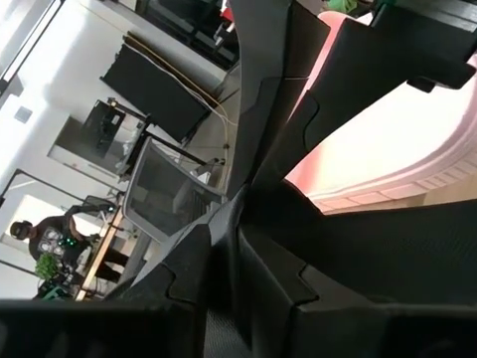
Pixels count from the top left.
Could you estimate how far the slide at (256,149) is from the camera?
10.0 centimeters
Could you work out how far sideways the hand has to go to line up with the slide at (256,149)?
right by 0.9 centimeters
